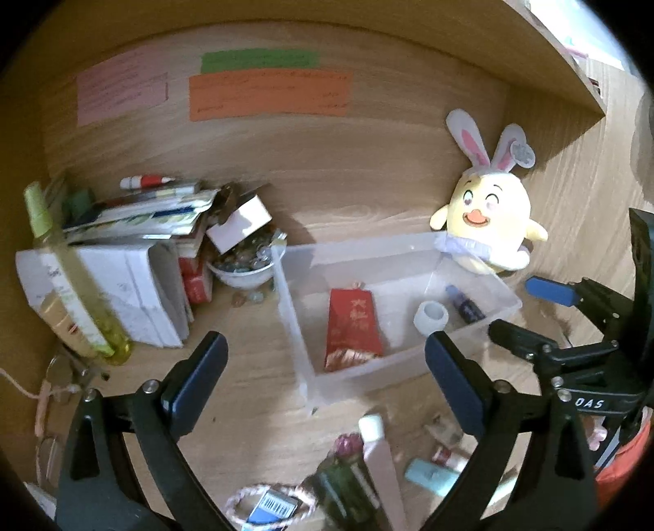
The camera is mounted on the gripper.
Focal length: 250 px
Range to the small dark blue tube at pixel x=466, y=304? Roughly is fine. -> about 294 mm
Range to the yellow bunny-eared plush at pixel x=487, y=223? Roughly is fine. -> about 320 mm
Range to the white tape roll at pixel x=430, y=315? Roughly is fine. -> about 282 mm
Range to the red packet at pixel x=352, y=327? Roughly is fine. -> about 269 mm
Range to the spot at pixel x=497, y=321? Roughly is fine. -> about 140 mm
